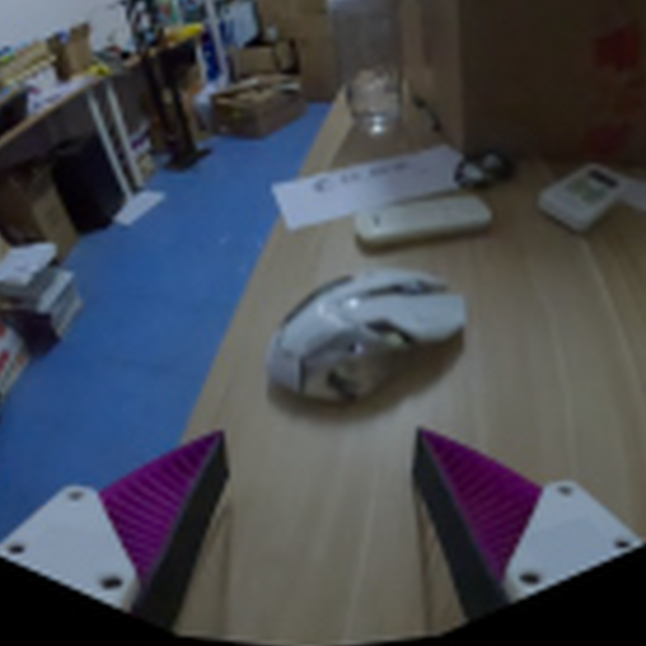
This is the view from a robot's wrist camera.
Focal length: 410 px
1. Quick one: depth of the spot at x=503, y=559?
It's 7.4 cm away.
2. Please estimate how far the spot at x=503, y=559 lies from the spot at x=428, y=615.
Best guess: 11.3 cm.
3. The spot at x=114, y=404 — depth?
114.5 cm from the camera.
